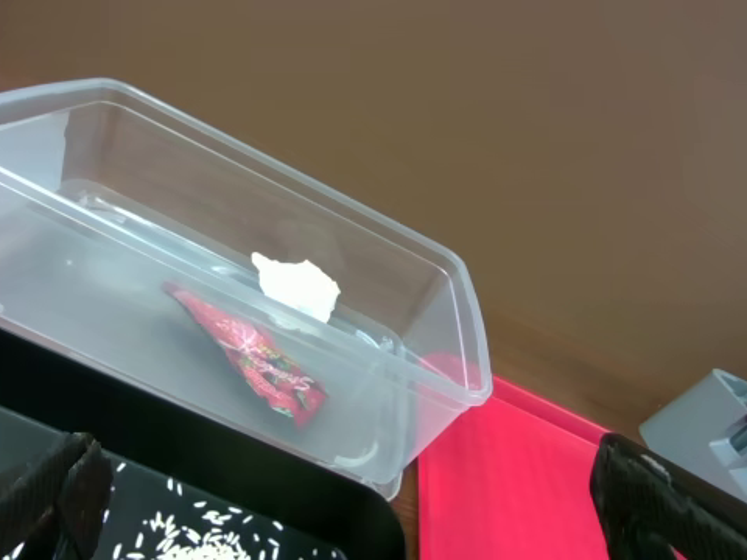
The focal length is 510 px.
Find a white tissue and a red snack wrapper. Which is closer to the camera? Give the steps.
White tissue: at (296, 285), depth: about 37.7 cm
Red snack wrapper: at (282, 386), depth: about 28.2 cm
Compare the depths: 28.2 < 37.7
Closer to the camera: red snack wrapper
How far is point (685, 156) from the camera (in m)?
0.561
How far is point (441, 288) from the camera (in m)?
0.401
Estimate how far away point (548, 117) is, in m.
0.551
